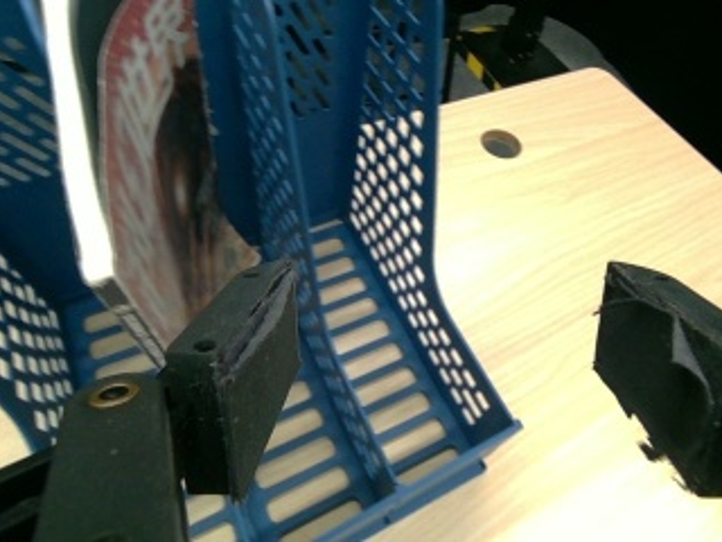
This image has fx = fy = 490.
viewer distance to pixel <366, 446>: 12.5 in.
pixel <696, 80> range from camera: 49.0 in.
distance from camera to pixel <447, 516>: 13.7 in.
